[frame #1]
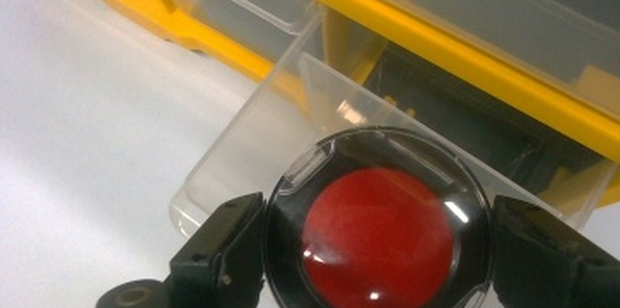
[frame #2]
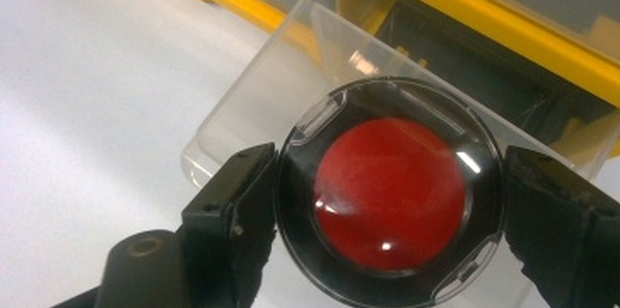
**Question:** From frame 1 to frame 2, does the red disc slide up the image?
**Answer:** yes

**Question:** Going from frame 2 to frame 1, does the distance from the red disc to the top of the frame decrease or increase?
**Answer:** increase

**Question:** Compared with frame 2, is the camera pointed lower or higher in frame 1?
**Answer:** higher

